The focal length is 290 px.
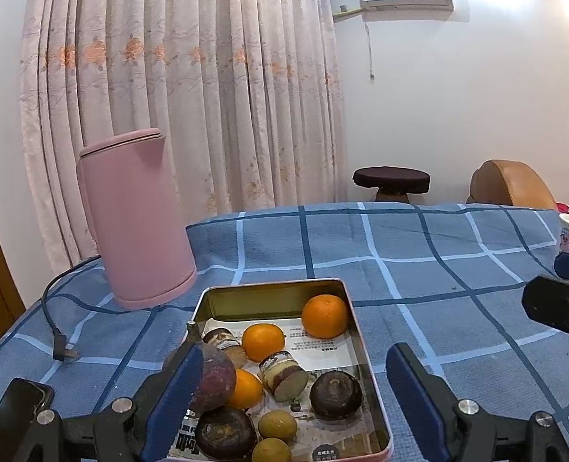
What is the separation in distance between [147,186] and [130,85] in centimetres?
83.1

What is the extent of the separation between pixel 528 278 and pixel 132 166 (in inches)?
22.33

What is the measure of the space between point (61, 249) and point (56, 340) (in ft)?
2.091

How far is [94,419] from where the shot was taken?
59mm

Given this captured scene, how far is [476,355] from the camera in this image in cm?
21.9

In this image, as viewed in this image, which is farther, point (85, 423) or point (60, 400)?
point (60, 400)

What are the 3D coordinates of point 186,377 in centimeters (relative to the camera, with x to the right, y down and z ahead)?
(-3.6, 5.1, 9.1)

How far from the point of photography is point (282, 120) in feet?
5.782

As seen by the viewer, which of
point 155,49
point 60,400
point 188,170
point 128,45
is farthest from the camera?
point 188,170

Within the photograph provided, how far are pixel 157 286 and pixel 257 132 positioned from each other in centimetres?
134.4

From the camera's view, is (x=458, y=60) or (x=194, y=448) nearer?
(x=194, y=448)

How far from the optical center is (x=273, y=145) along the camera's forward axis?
1.678 metres

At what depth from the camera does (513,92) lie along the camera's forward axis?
1.720 m

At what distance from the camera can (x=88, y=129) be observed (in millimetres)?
772

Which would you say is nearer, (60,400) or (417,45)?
(60,400)

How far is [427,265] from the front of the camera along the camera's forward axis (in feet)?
1.303

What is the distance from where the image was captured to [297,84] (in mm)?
1887

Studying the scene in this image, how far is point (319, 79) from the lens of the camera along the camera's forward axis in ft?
6.905

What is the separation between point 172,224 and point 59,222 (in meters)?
0.636

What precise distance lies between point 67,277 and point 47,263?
43.4cm

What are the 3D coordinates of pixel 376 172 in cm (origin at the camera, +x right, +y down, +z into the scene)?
(72.9, -48.0, 222.1)

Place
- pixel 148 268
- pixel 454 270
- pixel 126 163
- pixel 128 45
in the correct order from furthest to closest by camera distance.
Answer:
pixel 128 45 → pixel 454 270 → pixel 148 268 → pixel 126 163

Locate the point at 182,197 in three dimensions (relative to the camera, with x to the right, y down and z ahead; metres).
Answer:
(-0.450, -0.155, 1.231)
